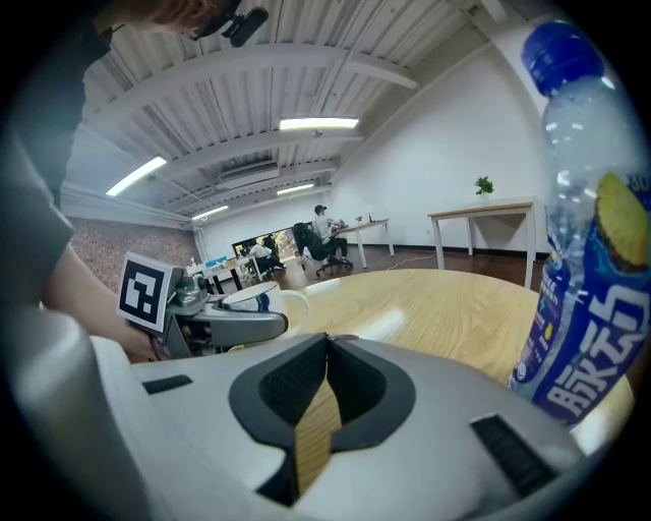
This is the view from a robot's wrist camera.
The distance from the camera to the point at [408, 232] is 295 centimetres.
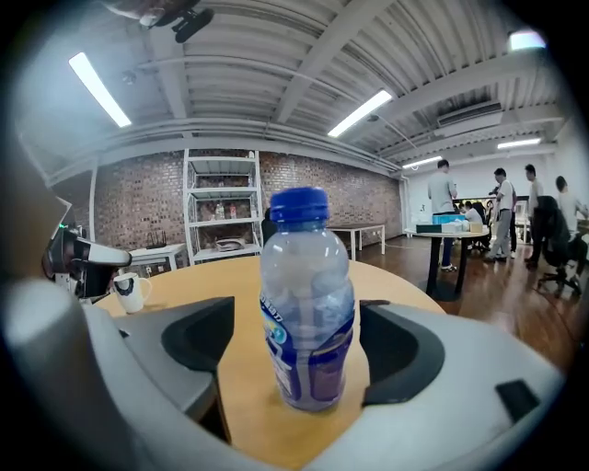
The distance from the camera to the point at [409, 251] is 280 centimetres.
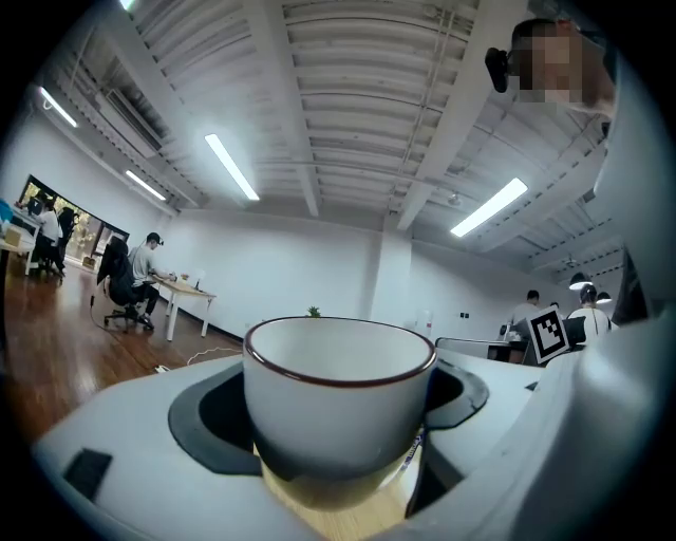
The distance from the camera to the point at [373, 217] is 294 centimetres.
